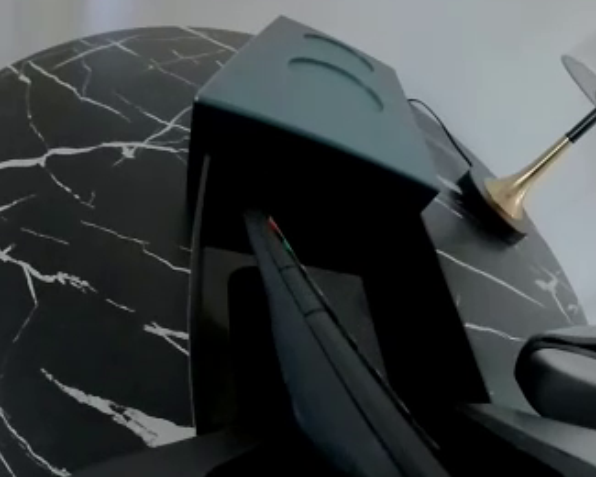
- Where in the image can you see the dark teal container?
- (312, 98)
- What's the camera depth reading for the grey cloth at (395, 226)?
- not visible
